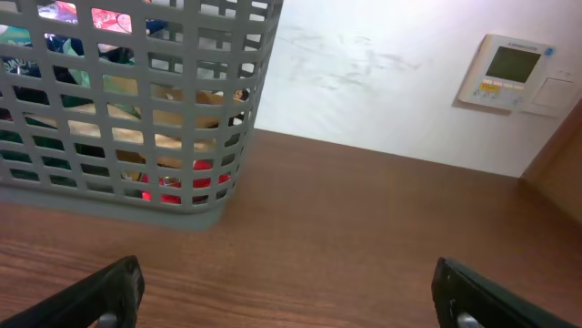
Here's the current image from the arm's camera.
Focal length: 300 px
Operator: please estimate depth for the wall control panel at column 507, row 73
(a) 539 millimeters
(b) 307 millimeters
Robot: a
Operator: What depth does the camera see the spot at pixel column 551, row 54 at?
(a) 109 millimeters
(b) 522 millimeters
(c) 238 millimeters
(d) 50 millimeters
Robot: b
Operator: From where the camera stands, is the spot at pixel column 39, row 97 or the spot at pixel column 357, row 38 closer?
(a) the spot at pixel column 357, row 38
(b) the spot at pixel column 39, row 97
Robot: b
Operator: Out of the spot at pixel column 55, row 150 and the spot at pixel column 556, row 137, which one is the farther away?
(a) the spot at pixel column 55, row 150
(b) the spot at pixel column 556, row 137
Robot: b
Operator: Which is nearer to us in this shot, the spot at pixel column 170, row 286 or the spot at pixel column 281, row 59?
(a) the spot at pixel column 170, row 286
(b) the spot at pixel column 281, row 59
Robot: a
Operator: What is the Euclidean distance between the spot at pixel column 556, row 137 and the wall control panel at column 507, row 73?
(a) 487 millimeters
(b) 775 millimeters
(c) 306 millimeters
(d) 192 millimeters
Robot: d
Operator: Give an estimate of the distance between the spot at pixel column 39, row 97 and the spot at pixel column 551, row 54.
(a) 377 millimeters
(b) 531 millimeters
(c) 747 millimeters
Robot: c
